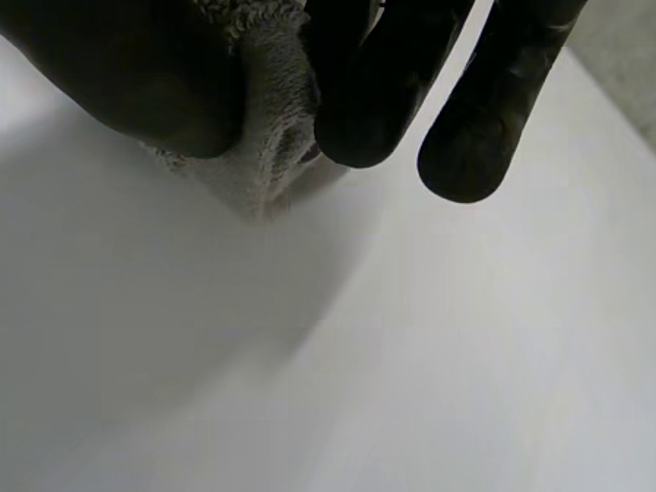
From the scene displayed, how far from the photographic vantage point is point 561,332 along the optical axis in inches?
11.05

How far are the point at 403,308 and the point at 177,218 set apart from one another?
0.297 feet

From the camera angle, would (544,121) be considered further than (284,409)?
Yes

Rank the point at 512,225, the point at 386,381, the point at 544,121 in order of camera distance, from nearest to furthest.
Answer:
the point at 386,381, the point at 512,225, the point at 544,121

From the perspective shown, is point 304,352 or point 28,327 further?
point 304,352

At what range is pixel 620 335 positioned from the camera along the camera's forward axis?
32.3 centimetres

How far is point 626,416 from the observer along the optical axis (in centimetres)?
28.6

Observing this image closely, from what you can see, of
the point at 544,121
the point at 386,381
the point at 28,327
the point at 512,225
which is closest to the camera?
the point at 28,327

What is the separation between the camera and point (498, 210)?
29.3cm

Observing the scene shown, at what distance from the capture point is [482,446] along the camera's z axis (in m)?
0.208

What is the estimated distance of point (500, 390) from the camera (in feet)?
0.750

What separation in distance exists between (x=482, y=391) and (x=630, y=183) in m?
0.320

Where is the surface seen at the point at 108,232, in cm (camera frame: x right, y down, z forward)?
(-5.8, -0.3, 14.8)

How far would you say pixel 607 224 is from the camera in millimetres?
386

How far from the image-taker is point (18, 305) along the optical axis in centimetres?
12.6

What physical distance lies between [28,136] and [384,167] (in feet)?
0.468

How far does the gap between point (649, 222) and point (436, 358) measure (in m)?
0.318

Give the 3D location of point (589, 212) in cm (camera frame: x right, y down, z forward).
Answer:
(16.5, -2.2, 37.6)

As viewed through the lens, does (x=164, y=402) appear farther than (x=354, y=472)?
No

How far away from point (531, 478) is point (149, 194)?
16.8 centimetres

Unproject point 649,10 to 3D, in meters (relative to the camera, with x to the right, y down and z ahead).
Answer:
(0.277, -0.204, 0.503)

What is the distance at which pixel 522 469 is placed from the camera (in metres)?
0.217

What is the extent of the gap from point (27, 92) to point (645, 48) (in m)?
0.536
